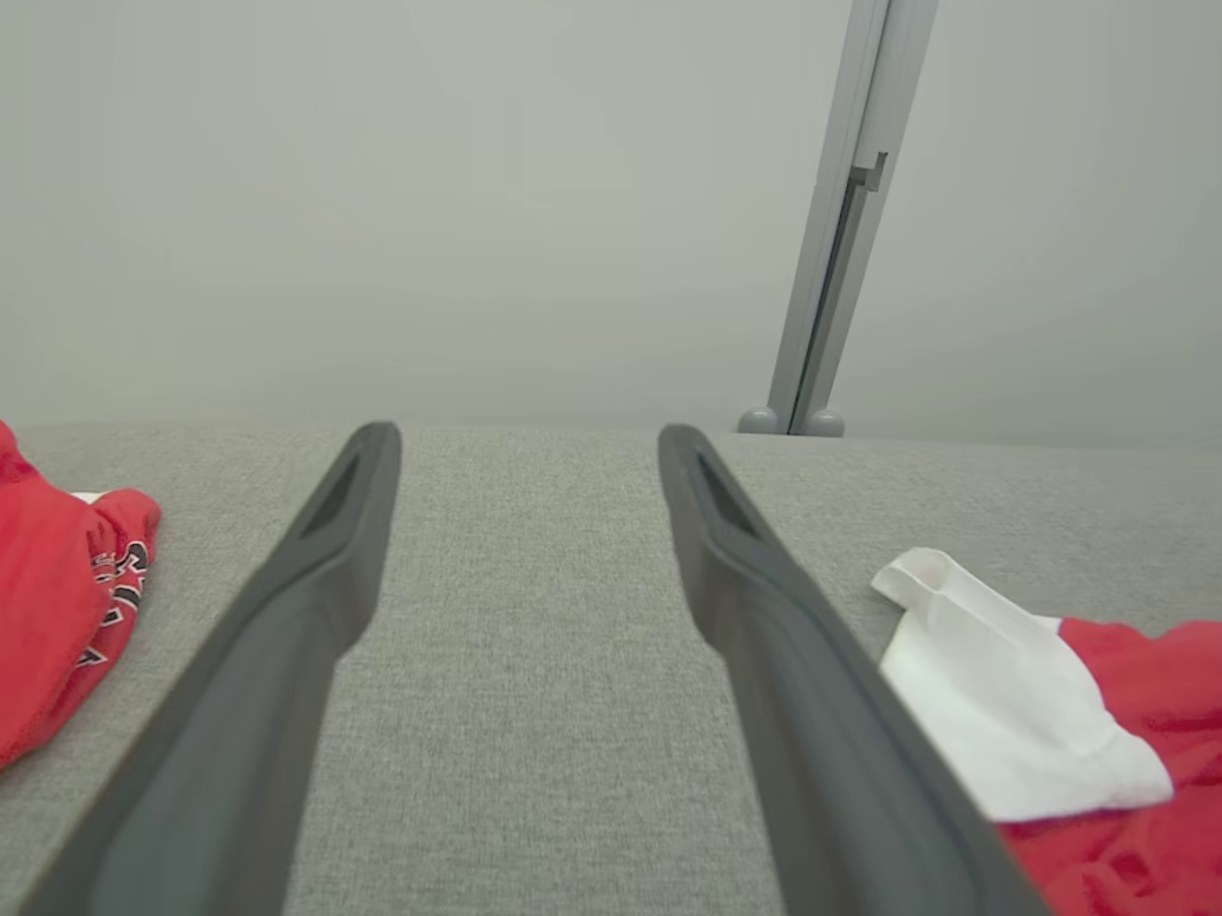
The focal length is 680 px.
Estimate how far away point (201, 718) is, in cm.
6.1
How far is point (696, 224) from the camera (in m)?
0.63
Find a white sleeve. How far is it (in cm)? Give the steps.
Location: (994, 693)
Opposite edges: (903, 554), (1088, 809)
Span in pixels = √((1088 − 903)² + (809 − 554)²) = 315 px
Actual span ≈ 10.4 cm
Depth = focal length × actual span / span in pixels = 680 × 10.4 / 315 = 22.5 cm
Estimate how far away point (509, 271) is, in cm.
65.5
